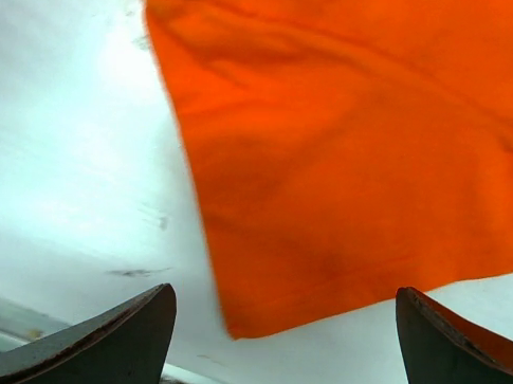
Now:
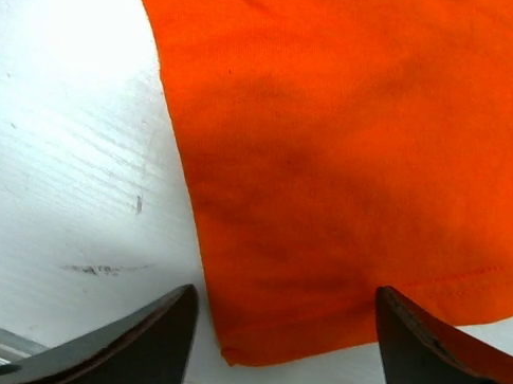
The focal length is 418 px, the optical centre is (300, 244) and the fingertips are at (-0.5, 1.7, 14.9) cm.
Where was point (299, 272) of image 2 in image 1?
[281, 264]
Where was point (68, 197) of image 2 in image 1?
[113, 222]
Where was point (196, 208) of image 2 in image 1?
[205, 222]
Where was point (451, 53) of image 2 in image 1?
[370, 108]
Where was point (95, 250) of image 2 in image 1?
[132, 258]
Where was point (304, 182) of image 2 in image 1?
[280, 200]
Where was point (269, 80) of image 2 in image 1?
[252, 134]
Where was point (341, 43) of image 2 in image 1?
[297, 107]
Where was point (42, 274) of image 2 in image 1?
[93, 278]
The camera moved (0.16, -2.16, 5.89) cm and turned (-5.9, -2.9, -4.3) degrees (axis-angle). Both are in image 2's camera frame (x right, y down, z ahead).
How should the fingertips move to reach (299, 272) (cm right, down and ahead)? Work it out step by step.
Same point in image 1: (281, 264)
Lens distortion: small
With the camera's turn undone = (281, 264) rotated by (5.9, 2.9, 4.3) degrees = (302, 220)
Parallax in y = 220 - 272 = -52 px
Pixels from centre = 220 - 244 = -24 px
Depth = (focal length · move down - pixels from centre · move ahead) / parallax = (418 · (-2.16) - (-24) · 5.89) / (-52) = (-902.88 - (-141.36)) / (-52) = -761.52 / (-52) = 14.6 cm
Right of the camera = (x - centre x) · depth / focal length = (299 - 300) · 14.6 / 418 = 0.0 cm
Down from the camera = (y - centre y) · depth / focal length = (272 - 244) · 14.6 / 418 = 1.0 cm
Offset = (right, down, depth) - fingertips = (0.0, 1.0, 14.6) - (-0.5, 1.7, 14.9) = (0.5, -0.7, -0.3) cm
Between the fingers? yes
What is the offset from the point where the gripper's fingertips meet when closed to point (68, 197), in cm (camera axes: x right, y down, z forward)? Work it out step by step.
Same point in image 1: (113, 222)
Lens distortion: small
With the camera's turn undone = (113, 222) rotated by (5.9, 2.9, 4.3) degrees = (139, 166)
Parallax in x = 139 - 68 = 71 px
Pixels from centre = 139 - 300 = -161 px
Depth = (focal length · move right - pixels from centre · move ahead) / parallax = (418 · 0.16 - (-161) · 5.89) / 71 = (66.88 - (-948.29)) / 71 = 1015.17 / 71 = 14.3 cm
Right of the camera = (x - centre x) · depth / focal length = (68 - 300) · 14.3 / 418 = -7.9 cm
Down from the camera = (y - centre y) · depth / focal length = (197 - 244) · 14.3 / 418 = -1.6 cm
Offset = (right, down, depth) - fingertips = (-7.9, -1.6, 14.3) - (-0.5, 1.7, 14.9) = (-7.4, -3.3, -0.6) cm
Between the fingers? no
